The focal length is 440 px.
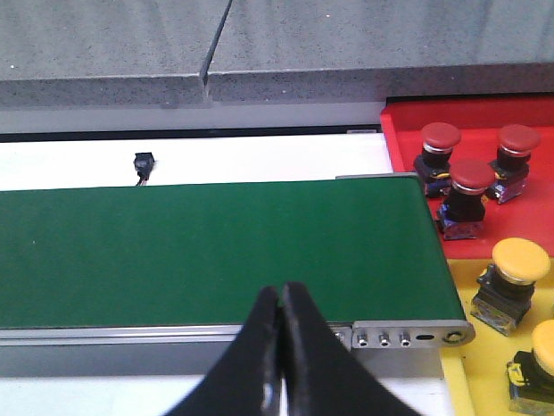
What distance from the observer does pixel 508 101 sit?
533 millimetres

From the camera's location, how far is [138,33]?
0.610 m

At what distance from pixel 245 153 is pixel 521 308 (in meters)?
0.349

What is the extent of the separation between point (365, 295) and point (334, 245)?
51 millimetres

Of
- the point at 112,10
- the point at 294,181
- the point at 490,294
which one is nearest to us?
the point at 490,294

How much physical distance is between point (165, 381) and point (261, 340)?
0.302 metres

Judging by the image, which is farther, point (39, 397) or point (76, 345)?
point (39, 397)

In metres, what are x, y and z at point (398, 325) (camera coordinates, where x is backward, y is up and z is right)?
(-0.296, -0.078, 0.081)

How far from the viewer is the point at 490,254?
0.381m

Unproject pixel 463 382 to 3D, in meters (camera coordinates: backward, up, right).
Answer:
(-0.309, -0.121, 0.129)

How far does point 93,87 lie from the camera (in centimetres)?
53.4

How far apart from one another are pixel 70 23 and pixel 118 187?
379 millimetres

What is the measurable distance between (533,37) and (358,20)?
8.51 inches

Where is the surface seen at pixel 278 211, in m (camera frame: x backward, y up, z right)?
(-0.380, -0.003, 0.002)

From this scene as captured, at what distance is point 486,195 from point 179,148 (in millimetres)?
371

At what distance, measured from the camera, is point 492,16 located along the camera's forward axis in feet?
1.914

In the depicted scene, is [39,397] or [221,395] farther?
[39,397]

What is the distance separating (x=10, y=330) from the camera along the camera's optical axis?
31.4cm

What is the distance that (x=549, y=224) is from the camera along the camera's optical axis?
0.438 meters

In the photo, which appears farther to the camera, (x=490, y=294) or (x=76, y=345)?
(x=490, y=294)

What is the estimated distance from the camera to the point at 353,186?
39.7 cm

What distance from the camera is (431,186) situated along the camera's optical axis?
0.459m

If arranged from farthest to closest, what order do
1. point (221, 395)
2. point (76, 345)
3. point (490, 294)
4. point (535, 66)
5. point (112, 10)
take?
point (112, 10) → point (535, 66) → point (490, 294) → point (76, 345) → point (221, 395)
